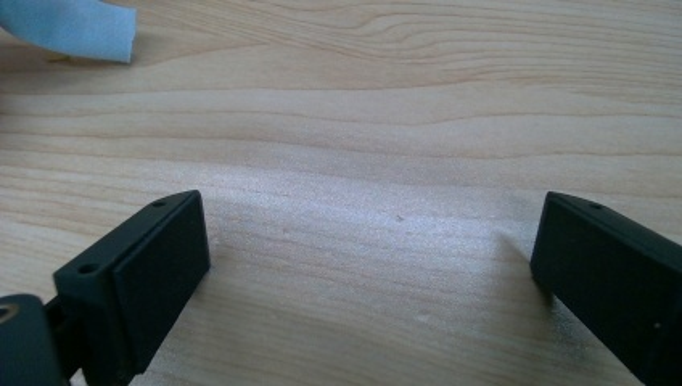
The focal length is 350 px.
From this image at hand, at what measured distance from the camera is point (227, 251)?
97mm

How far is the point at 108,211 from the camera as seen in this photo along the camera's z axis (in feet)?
0.34

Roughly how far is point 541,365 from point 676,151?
0.281 ft

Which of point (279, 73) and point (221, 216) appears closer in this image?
point (221, 216)

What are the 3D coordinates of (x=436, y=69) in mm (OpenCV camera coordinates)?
(35, -45, 127)

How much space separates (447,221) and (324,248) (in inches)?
1.44

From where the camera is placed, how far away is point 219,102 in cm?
12.0

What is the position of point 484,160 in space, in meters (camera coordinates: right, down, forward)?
(0.046, -0.010, 0.110)

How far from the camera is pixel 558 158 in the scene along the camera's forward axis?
0.11 meters

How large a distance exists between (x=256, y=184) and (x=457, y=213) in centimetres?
6.0

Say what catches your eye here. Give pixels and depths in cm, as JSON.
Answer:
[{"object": "pale blue strip", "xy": [76, 28], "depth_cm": 11.4}]

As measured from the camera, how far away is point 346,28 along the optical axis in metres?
0.14

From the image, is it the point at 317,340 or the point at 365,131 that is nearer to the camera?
the point at 317,340

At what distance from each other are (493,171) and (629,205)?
4.1 centimetres

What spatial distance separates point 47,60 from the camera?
129 millimetres

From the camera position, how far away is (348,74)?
12.6 centimetres

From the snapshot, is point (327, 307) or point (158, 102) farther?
point (158, 102)

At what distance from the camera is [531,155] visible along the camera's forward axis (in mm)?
111
